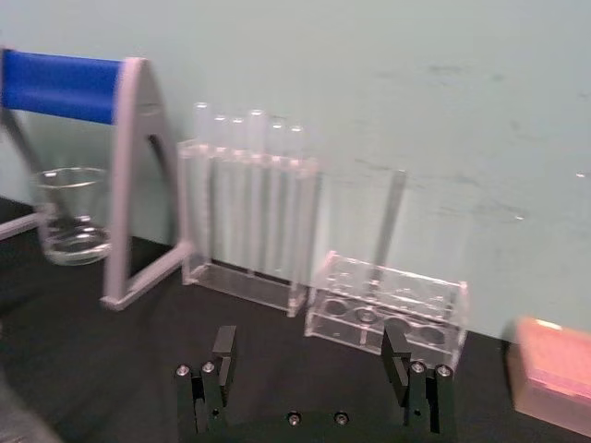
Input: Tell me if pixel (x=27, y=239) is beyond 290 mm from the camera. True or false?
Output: True
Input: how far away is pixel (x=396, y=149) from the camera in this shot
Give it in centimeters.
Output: 39.3
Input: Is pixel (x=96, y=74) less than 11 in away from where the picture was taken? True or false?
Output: False
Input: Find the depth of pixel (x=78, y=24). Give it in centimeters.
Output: 49.1
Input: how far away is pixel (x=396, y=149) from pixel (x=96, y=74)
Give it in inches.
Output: 13.2
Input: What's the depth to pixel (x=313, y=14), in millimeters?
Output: 375
